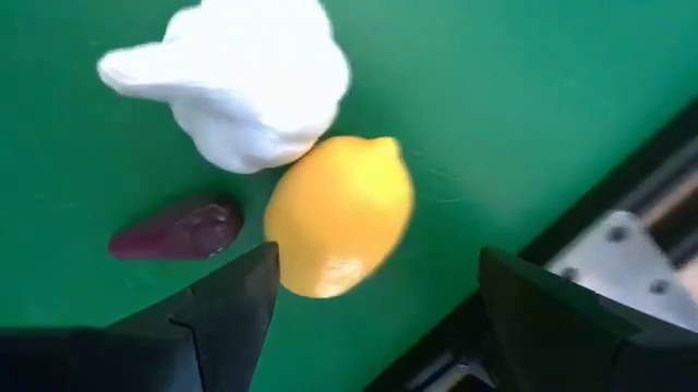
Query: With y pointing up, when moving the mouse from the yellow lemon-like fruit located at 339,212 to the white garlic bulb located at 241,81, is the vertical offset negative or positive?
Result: positive
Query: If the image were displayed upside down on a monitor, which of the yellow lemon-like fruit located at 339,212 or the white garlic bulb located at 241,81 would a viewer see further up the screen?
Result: the yellow lemon-like fruit
